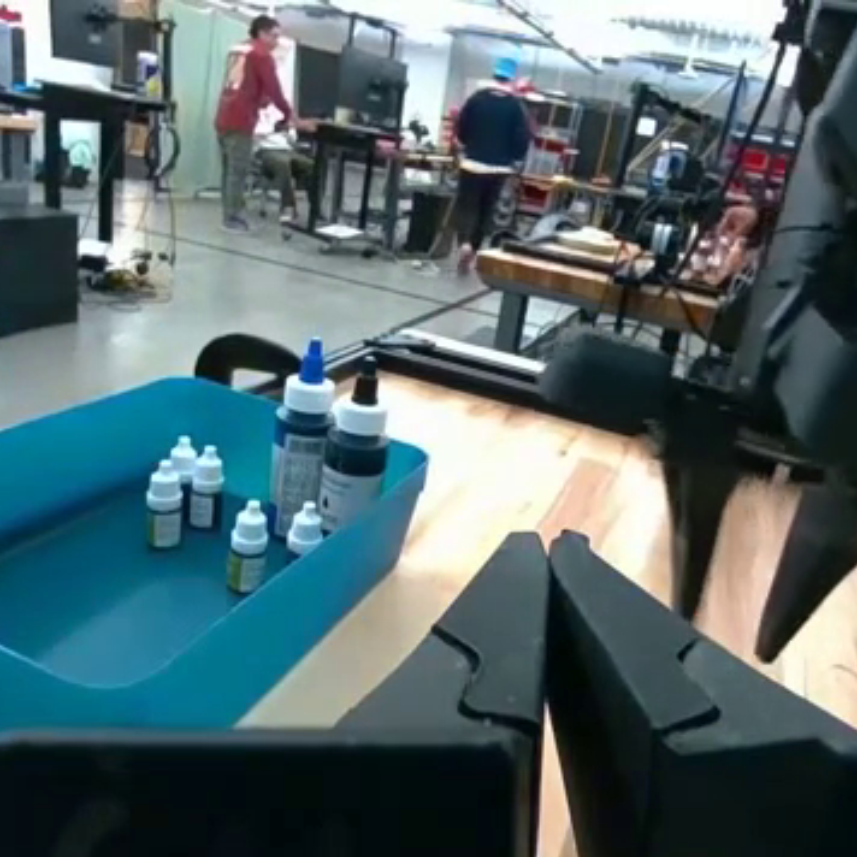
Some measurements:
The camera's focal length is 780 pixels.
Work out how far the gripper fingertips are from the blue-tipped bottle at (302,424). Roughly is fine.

0.35 m

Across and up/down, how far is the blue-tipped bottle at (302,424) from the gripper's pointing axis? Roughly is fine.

0.11 m to the left, 0.09 m down

